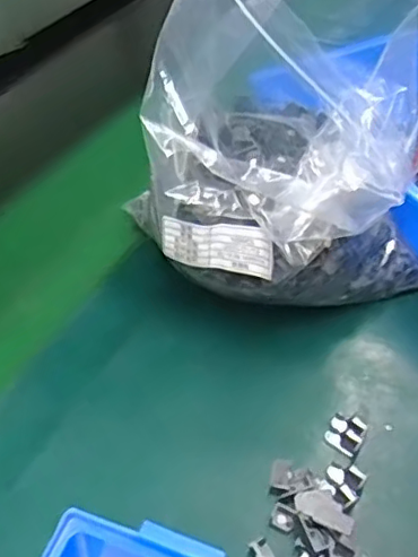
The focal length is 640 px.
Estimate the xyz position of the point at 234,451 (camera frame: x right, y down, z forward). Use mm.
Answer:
(15, 102, 387)

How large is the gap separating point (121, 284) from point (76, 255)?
0.062 metres

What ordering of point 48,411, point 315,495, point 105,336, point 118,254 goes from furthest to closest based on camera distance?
1. point 118,254
2. point 105,336
3. point 48,411
4. point 315,495

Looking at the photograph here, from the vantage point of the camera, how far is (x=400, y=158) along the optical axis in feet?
1.269

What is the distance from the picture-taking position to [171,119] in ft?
1.208

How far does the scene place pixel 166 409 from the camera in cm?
40.0

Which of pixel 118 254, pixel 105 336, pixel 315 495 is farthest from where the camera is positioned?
pixel 118 254

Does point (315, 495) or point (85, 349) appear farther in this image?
point (85, 349)

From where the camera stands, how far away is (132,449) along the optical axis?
1.257 feet

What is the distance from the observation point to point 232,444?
1.277 ft

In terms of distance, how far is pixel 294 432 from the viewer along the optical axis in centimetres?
39.3

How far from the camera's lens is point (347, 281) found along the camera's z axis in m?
0.434

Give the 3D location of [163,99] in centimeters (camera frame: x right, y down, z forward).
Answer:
(-2.7, -10.6, 37.0)

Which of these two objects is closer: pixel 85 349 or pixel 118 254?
pixel 85 349

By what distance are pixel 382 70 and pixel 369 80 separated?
1.2 centimetres

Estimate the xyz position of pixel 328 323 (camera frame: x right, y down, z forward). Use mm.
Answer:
(83, 31, 449)

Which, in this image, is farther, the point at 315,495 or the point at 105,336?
the point at 105,336

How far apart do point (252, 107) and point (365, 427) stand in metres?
0.252

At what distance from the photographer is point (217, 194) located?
390mm

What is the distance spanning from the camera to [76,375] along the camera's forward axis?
413 mm

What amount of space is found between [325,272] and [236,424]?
0.110 meters

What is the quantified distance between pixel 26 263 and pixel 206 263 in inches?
7.61

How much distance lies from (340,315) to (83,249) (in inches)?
8.26
